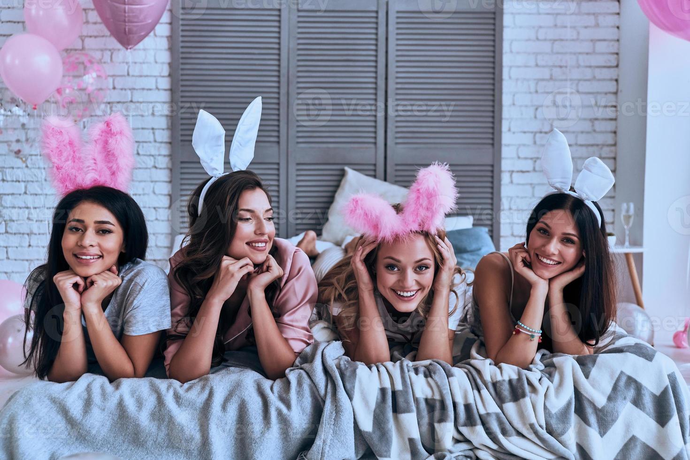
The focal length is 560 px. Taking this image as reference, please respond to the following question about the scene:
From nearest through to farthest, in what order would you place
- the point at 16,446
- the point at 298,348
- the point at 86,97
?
the point at 16,446 < the point at 298,348 < the point at 86,97

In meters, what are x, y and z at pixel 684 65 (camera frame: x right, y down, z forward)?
(1.90, -0.92, 3.14)

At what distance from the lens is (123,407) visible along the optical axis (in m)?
1.25

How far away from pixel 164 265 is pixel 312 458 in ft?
8.61

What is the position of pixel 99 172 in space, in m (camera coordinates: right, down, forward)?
(-0.67, -0.16, 1.54)

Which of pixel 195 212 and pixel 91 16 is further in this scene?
pixel 91 16

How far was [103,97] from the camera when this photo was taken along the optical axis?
11.4 feet

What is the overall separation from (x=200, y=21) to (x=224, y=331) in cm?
247

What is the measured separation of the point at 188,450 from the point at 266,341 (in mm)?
331

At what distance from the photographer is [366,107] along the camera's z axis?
3576mm

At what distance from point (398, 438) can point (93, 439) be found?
68cm

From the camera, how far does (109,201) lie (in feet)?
4.84

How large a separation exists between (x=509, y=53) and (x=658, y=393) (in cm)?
274

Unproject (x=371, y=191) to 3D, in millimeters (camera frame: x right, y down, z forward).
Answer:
(164, -233, 3416)

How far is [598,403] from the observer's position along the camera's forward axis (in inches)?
52.0

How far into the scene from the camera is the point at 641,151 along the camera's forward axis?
3283 millimetres

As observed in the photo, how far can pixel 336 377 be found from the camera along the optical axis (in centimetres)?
132

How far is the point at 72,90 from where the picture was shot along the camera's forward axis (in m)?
3.41

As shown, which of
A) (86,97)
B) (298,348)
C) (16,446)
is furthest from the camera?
(86,97)

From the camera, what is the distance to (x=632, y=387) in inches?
53.1

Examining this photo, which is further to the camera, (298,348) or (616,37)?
(616,37)

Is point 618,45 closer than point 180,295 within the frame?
No

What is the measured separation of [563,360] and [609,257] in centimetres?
37
